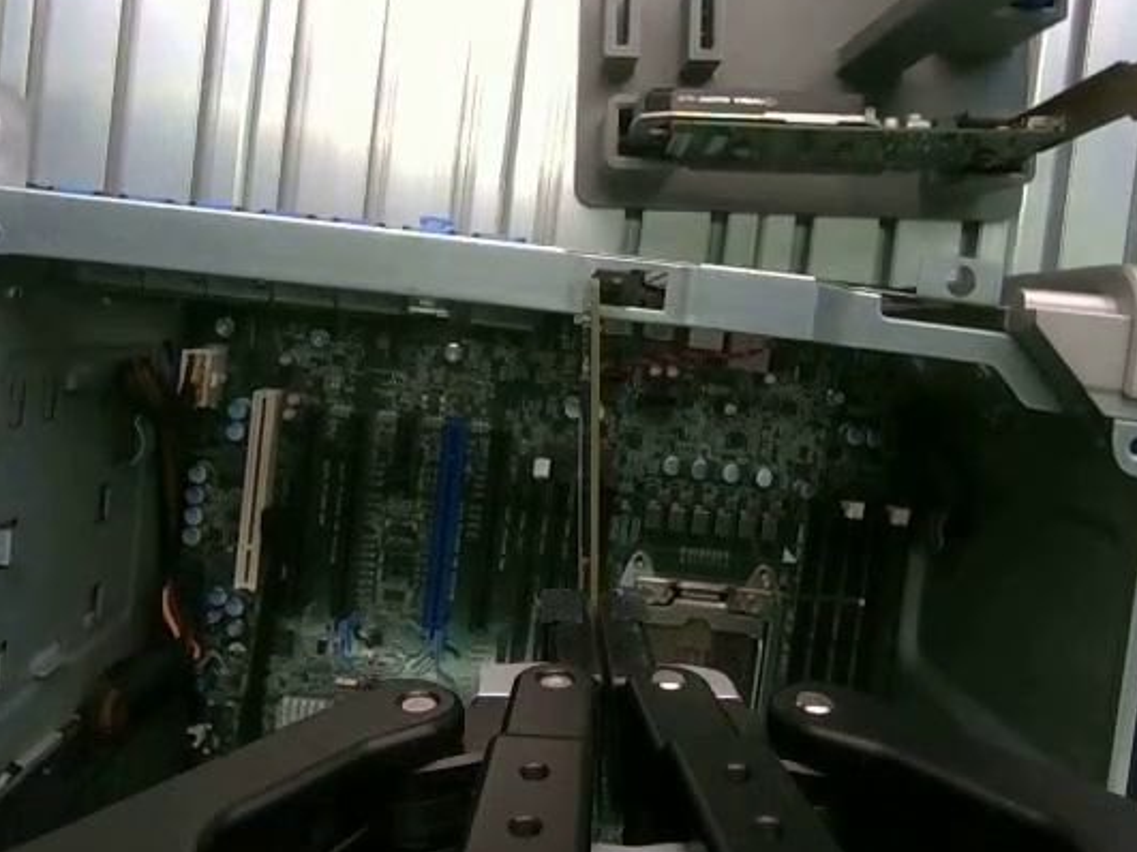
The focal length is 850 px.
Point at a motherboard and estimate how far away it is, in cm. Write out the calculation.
Pixel: (399, 476)
Endpoints: (182, 532), (886, 472)
Size in pixels = √((886 - 182)² + (532 - 472)²) = 707 px
Physical size ≈ 31.0 cm
Depth = focal length × physical size / size in pixels = 850 × 31.0 / 707 = 37.3 cm
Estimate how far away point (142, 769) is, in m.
0.310
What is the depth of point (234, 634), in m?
0.370
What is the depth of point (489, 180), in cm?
38.6
